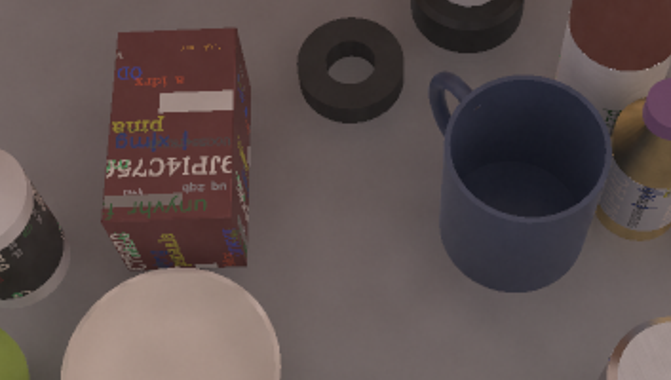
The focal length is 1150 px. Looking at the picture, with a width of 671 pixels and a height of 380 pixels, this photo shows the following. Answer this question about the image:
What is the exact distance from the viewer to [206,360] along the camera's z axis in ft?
2.157

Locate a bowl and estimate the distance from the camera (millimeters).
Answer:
[170, 375], 655 millimeters

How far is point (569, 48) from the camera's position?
0.626 m

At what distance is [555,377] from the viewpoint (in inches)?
25.43

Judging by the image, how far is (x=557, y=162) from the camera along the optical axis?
67.8cm

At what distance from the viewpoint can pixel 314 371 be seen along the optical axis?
0.655 m

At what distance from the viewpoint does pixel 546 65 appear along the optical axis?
73.2cm

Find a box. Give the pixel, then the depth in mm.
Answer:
(179, 151), 637 mm

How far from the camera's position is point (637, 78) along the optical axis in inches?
24.10
